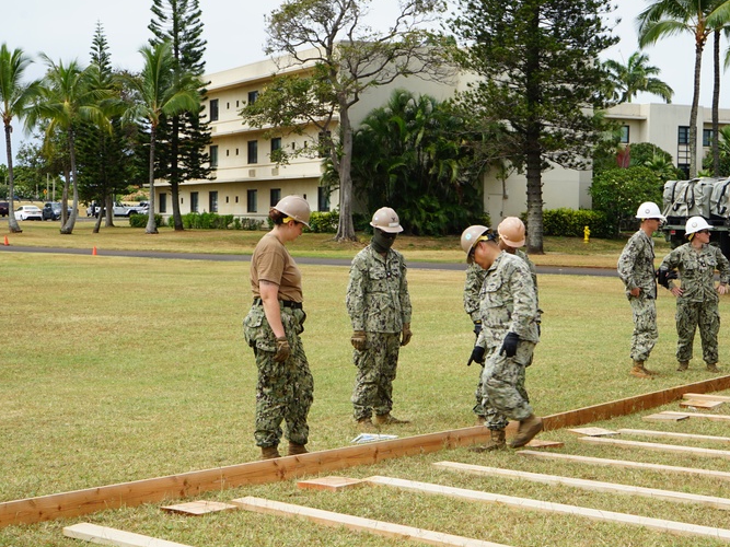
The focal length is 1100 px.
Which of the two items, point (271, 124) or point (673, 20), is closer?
point (673, 20)

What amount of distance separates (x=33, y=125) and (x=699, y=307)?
5034 centimetres

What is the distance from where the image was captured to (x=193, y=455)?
26.3 ft

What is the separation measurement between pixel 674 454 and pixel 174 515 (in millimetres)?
3752

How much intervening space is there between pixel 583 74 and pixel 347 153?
35.9 feet

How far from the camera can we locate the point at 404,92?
50.6 m

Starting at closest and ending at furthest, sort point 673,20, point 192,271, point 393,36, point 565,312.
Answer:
1. point 565,312
2. point 192,271
3. point 673,20
4. point 393,36

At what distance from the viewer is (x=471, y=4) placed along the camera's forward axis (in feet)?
136

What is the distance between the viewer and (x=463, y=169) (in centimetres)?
4843

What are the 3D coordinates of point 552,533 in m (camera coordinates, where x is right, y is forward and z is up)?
(0.93, 5.43, -1.29)

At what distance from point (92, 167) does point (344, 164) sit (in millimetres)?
21795

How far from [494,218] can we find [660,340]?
38.0 metres

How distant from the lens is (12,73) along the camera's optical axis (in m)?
57.4

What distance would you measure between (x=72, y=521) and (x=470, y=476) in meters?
2.52

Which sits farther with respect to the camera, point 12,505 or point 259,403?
point 259,403

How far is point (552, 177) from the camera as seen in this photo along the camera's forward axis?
5409 centimetres

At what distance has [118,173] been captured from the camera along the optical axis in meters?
63.4

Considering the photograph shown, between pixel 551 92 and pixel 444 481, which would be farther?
pixel 551 92

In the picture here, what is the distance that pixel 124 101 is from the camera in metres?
62.5

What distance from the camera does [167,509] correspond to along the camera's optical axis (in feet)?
19.7

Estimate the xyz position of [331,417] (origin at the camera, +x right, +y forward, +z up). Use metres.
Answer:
(-0.31, 9.91, -1.30)

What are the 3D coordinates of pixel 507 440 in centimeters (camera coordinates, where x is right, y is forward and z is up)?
(108, 829, -126)

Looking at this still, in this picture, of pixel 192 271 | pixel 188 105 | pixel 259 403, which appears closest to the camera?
pixel 259 403
